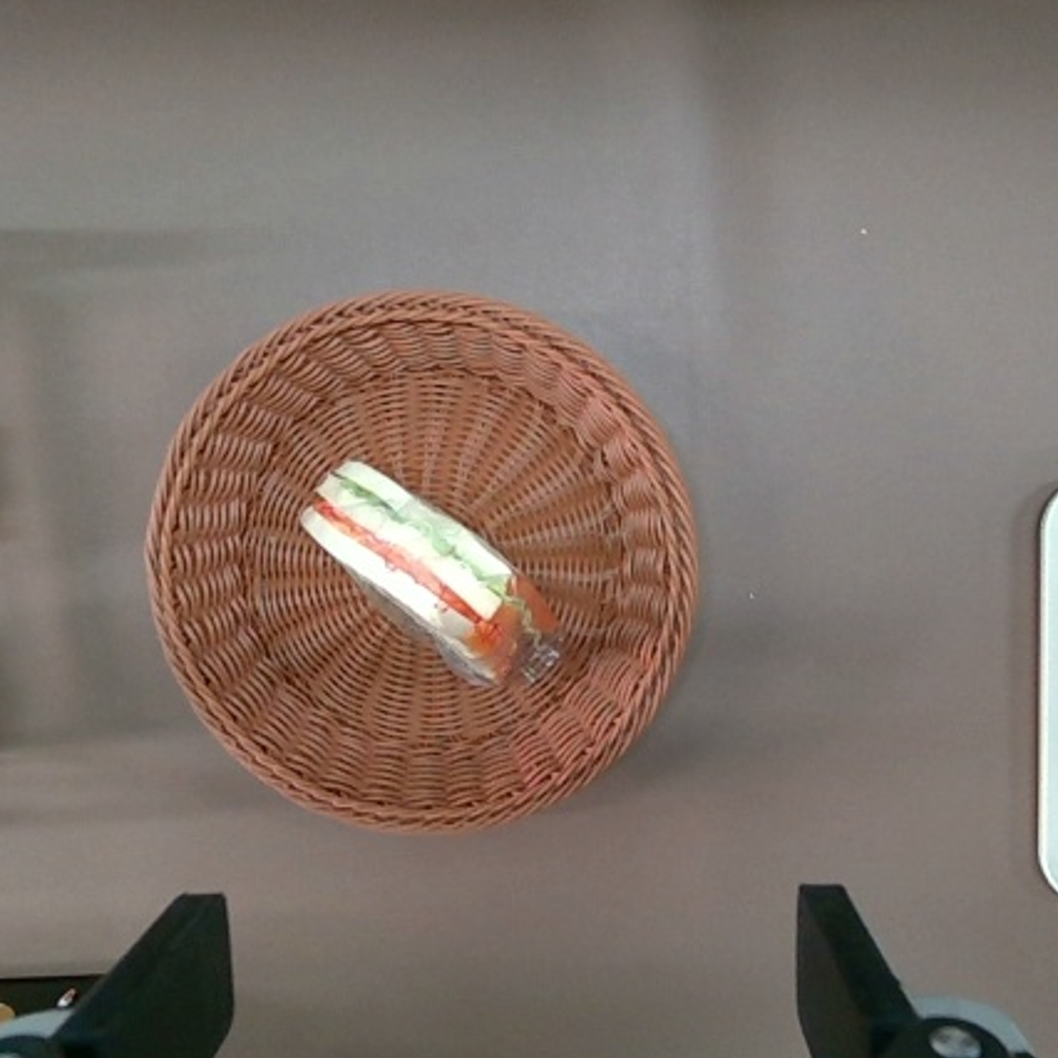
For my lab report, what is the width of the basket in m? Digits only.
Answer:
0.294
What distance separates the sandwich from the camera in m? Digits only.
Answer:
0.468
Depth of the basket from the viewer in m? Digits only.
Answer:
0.553
